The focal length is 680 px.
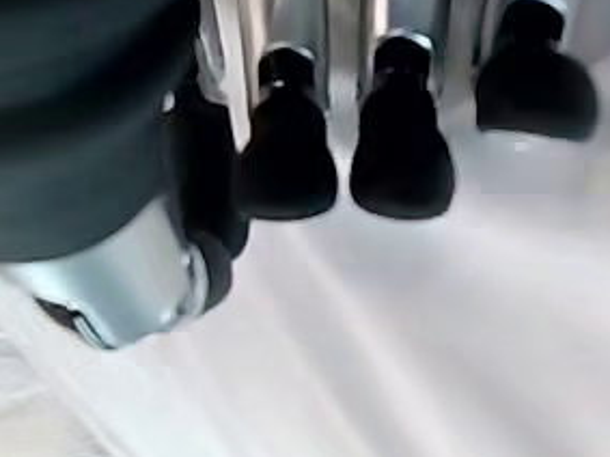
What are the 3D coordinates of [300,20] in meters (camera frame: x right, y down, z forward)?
(-0.001, -0.036, 0.116)

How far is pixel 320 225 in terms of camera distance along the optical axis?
194 mm

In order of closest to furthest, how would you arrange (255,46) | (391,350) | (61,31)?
(61,31) → (255,46) → (391,350)

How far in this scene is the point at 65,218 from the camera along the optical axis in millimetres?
78

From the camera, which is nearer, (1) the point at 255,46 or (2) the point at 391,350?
(1) the point at 255,46

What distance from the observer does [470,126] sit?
145mm

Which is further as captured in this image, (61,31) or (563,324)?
(563,324)

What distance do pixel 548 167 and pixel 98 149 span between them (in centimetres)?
9.8

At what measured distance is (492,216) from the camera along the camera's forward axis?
15.3 cm

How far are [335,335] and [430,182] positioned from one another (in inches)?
4.45

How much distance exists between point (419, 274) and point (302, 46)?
79 millimetres

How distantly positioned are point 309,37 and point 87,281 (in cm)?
5.8

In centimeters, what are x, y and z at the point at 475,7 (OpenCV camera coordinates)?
(3.1, -4.0, 12.1)

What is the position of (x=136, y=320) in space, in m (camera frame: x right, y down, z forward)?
(-0.026, 0.014, 0.105)

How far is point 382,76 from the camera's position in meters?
0.118

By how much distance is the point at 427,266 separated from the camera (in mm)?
174

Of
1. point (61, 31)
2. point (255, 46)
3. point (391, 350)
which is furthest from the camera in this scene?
point (391, 350)

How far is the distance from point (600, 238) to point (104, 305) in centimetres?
9.8

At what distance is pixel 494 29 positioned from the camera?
0.358 feet

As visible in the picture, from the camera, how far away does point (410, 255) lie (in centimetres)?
17.7

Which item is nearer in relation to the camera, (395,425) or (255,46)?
(255,46)

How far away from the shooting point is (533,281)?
0.508 feet

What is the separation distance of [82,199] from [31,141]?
1.2 cm
